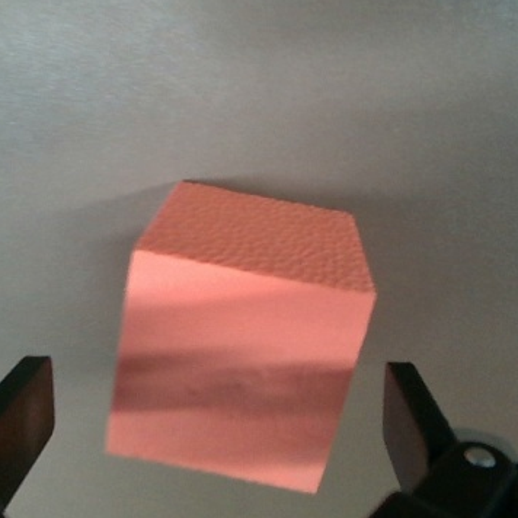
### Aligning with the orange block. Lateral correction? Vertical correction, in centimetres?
right by 1.0 centimetres, up by 3.6 centimetres

